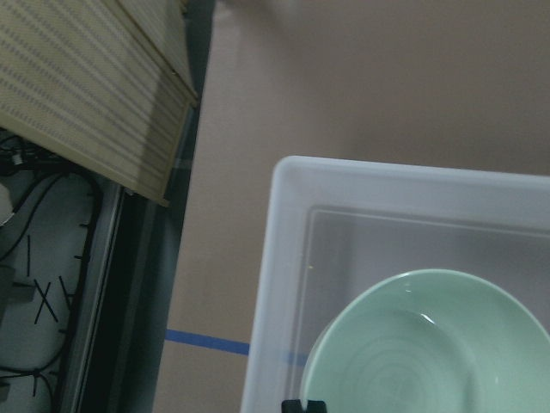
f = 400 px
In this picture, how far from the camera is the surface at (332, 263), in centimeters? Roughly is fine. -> 36 centimeters.
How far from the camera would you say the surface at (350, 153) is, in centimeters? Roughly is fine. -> 38 centimeters.
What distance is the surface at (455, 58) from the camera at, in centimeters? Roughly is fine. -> 38 centimeters.
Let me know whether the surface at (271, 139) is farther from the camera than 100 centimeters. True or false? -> False.
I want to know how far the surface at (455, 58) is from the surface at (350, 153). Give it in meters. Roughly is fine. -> 0.14 meters.
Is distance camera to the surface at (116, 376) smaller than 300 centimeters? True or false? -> True.
